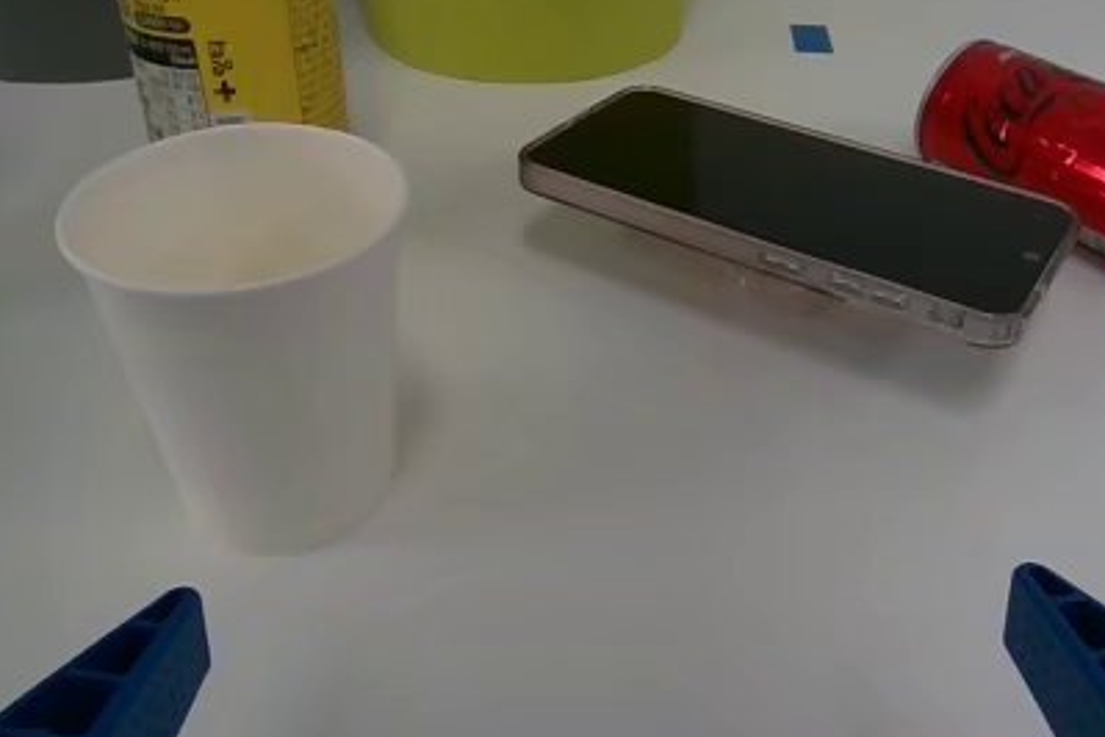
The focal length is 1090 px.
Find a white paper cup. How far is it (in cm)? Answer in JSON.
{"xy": [253, 311], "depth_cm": 20.5}
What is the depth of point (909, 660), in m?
0.24
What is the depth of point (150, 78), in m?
0.32
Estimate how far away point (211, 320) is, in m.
0.20
